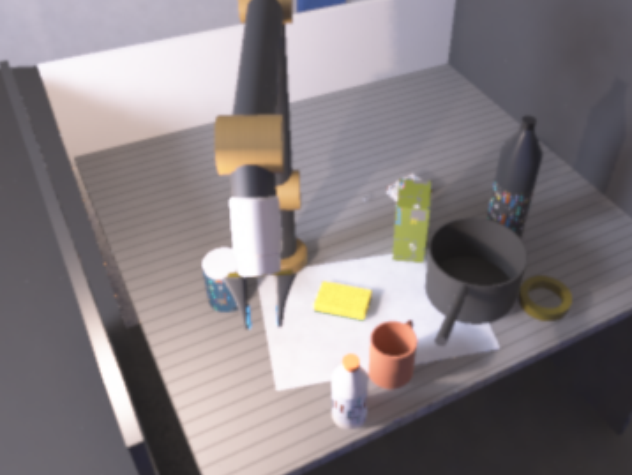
**Question:** How far away from the viewer does the sponge at column 343, row 301 sit, in feet?
**Answer:** Around 4.5 ft.

**Question:** Tell me the distance between the camera and the mug at column 392, row 345. Measure in feet.
**Answer:** Around 4.3 ft.

**Question:** Give the depth of the bottle at column 350, row 392 relative to the camera. Measure in feet.
**Answer:** Around 3.7 ft.

**Question:** I need to know which of the spot at pixel column 308, row 62 and the spot at pixel column 348, row 309 is farther from the camera.
**Answer:** The spot at pixel column 308, row 62.

**Question:** I'm trying to figure out if the spot at pixel column 276, row 246 or the spot at pixel column 530, row 285 is closer to the camera. Which?
**Answer:** The spot at pixel column 276, row 246.

**Question:** how far away is the spot at pixel column 525, row 198 from the camera in this shot
Measure in feet.
**Answer:** Around 4.7 ft.

